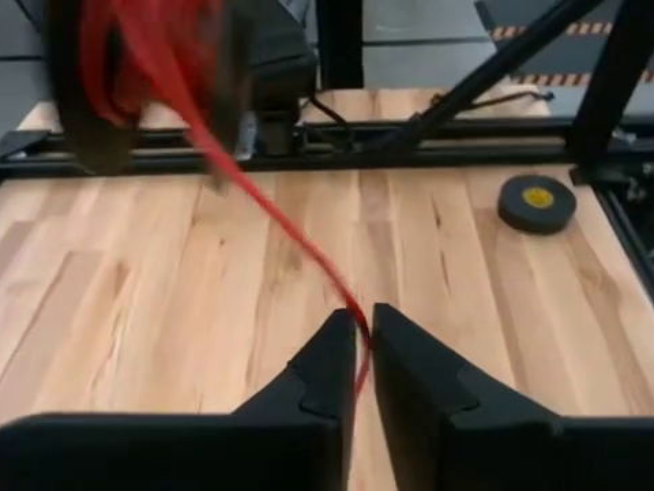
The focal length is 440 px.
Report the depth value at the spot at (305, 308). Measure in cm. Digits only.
41.4
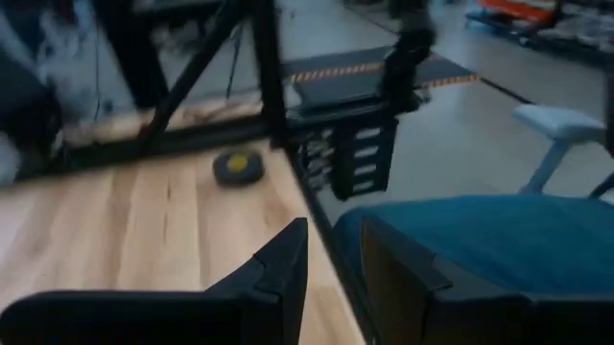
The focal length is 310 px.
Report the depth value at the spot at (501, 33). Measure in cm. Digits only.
305.4
